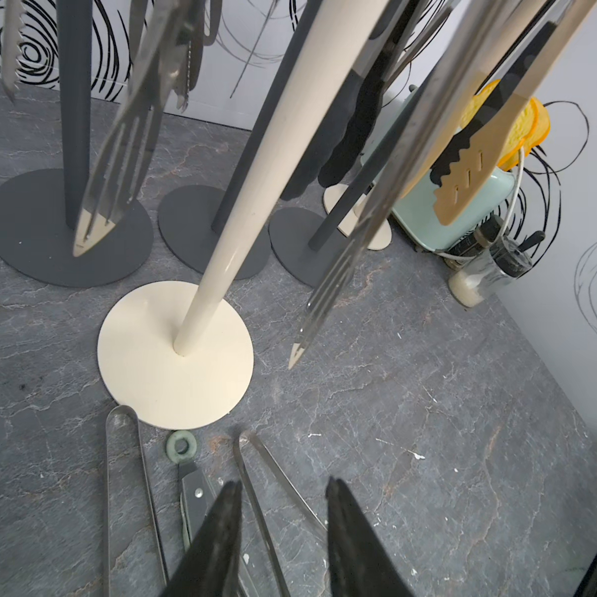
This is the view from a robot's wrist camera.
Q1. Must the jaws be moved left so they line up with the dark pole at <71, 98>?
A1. Yes

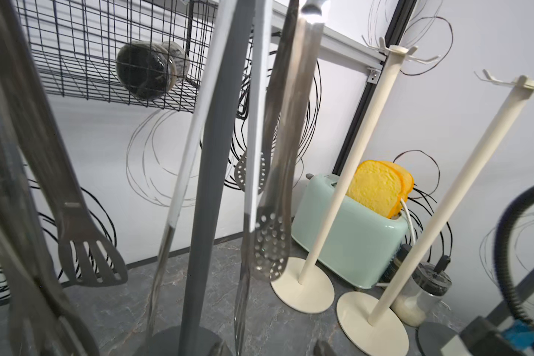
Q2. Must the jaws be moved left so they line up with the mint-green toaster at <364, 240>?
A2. No

